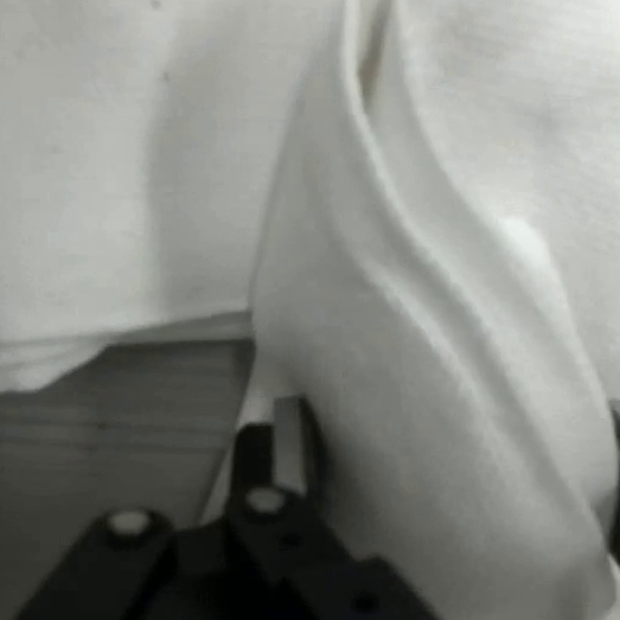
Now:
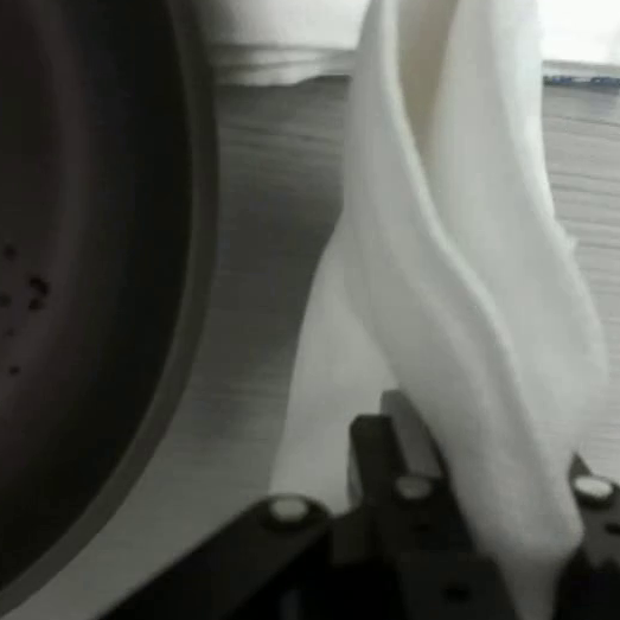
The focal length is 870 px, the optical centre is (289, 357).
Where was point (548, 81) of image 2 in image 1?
hidden
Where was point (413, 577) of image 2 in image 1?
on the gripper
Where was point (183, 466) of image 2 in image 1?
out of view
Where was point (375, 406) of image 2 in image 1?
moved
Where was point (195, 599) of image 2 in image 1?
on the gripper
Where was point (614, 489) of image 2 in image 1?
on the gripper
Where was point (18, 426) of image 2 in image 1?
out of view
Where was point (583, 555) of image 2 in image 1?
on the gripper
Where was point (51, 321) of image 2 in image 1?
out of view
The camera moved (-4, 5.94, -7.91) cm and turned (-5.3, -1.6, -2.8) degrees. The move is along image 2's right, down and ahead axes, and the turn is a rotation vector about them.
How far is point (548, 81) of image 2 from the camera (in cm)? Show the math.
In image 1: hidden, so can't triangulate
Depth by eye ≈ 25.5 cm
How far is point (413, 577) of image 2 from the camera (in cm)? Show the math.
In image 1: it moves with the camera, so can't triangulate
Depth by eye ≈ 10.0 cm
